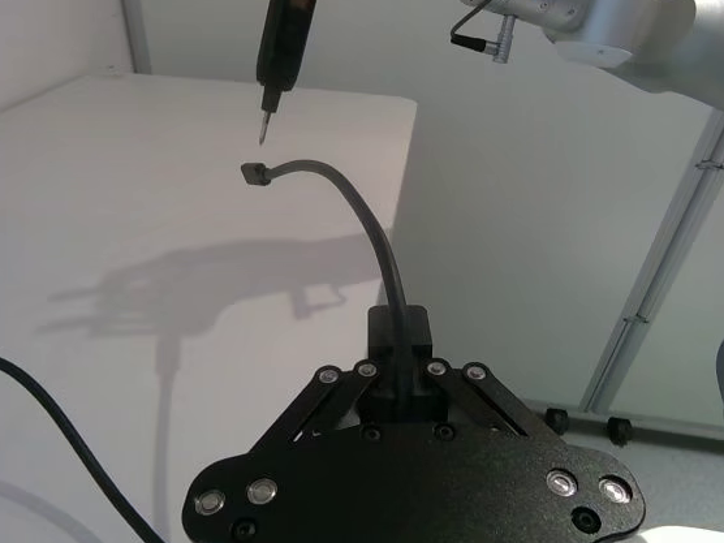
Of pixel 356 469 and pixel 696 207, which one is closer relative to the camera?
pixel 356 469

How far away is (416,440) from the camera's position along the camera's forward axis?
11.9 cm

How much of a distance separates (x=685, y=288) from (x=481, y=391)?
1.03 metres

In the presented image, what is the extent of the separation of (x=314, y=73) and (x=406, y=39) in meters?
0.17

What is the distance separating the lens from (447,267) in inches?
41.11

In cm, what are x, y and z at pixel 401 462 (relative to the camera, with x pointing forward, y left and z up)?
(11.3, -0.9, -4.2)

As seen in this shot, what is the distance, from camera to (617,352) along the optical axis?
3.527 feet

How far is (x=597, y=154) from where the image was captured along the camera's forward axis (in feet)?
2.88

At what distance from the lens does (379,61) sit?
863 mm

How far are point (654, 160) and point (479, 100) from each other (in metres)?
0.32

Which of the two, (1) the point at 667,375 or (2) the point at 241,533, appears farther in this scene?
(1) the point at 667,375

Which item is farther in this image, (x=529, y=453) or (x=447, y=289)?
(x=447, y=289)

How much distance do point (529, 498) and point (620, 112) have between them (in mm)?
891

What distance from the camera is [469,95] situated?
34.13 inches

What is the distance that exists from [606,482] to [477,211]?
89.4cm

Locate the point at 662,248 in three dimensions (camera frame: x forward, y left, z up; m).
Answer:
(0.942, -0.567, 0.044)

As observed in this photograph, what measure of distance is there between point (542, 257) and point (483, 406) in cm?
91.5

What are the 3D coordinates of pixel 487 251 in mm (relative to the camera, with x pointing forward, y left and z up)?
(1011, -250, 39)

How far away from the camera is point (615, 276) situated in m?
0.99

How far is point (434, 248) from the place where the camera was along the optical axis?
1027mm

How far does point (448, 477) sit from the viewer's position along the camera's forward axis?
0.11m
